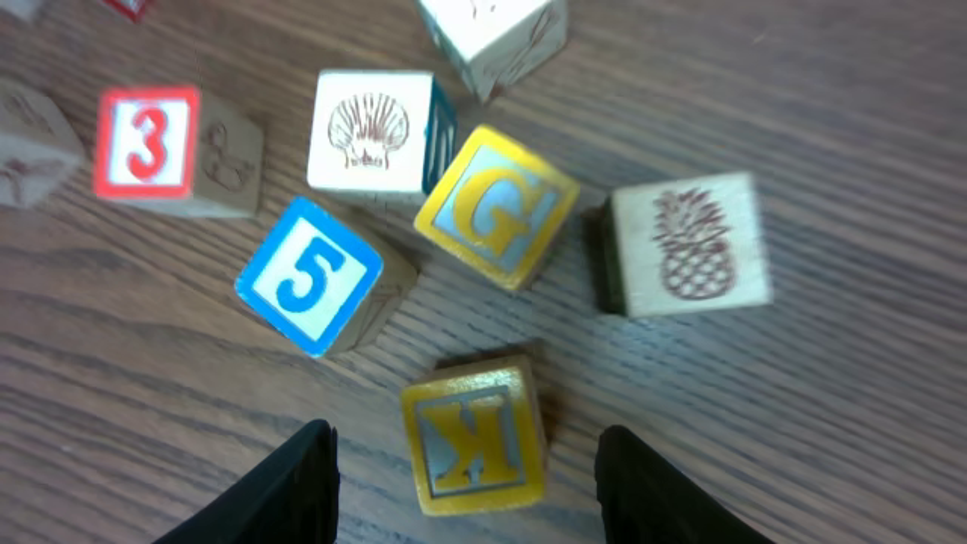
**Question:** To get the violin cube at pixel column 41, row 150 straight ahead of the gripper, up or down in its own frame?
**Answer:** up

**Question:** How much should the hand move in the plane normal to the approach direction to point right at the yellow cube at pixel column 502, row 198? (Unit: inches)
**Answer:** right 0.2, then up 1.5

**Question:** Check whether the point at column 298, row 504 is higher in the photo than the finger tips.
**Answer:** No

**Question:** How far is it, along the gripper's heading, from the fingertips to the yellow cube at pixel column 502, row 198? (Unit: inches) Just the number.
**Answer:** 1.5

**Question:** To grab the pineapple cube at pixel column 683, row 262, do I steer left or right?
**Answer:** right

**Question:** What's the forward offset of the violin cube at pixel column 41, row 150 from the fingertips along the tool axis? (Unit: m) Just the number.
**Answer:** 0.083

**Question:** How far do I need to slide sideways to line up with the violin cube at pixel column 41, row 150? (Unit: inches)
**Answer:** left 5.5

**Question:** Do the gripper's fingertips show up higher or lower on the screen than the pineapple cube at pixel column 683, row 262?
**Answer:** Lower

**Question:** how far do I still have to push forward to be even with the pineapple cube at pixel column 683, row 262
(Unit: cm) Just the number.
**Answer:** 2.6

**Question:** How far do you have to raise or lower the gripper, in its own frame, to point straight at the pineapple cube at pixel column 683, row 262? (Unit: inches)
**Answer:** up 1.1

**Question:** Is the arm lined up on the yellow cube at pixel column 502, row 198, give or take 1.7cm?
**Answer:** No

